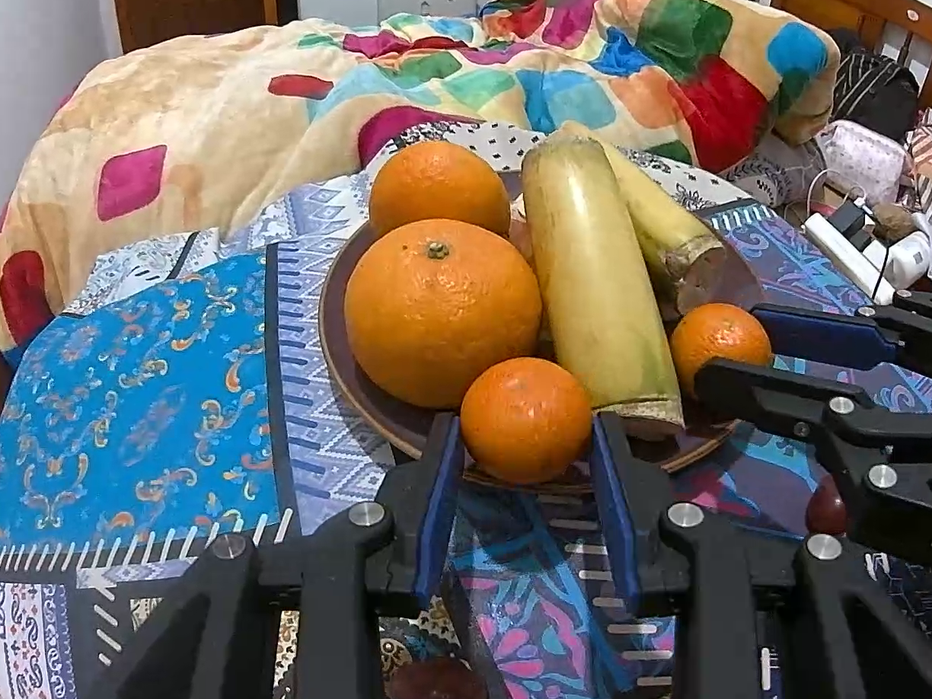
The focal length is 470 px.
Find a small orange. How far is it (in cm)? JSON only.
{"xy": [525, 416], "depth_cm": 10.9}
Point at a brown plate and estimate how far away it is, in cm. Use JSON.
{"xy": [403, 422], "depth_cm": 14.6}
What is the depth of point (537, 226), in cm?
16.1
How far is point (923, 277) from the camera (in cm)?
56.0
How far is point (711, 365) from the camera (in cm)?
13.2
